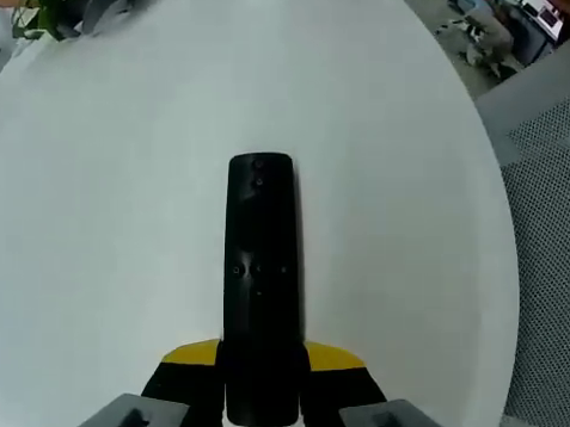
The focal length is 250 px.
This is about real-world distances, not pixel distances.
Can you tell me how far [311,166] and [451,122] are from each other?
0.478ft

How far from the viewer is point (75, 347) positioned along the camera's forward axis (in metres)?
0.111

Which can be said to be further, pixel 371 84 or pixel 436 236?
pixel 371 84

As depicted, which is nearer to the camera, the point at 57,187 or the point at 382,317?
the point at 382,317

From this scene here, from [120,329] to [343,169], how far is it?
0.580ft

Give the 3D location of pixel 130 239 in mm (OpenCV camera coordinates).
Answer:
(-99, 16, 140)

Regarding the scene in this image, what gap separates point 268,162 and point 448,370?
17.6 centimetres

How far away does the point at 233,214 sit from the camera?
0.416ft

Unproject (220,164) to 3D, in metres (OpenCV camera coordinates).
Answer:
(-0.042, -0.032, 0.158)

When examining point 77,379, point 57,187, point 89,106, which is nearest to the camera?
point 77,379

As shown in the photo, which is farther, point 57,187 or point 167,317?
point 57,187

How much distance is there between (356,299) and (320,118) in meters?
0.125

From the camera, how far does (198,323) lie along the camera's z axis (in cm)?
12.5

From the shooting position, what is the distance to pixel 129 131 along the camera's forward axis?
168 mm

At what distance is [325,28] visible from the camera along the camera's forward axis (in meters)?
0.222

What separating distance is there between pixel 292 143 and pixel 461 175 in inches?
5.38

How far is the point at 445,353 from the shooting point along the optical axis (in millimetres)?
120

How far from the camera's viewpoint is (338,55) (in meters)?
0.203

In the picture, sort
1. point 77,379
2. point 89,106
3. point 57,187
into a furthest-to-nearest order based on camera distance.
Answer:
1. point 89,106
2. point 57,187
3. point 77,379

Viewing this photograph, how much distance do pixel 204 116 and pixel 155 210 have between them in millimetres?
79

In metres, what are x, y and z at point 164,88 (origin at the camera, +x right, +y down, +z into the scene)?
(-0.104, -0.111, 0.184)

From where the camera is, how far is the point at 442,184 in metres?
0.159

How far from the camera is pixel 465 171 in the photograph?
0.164 metres
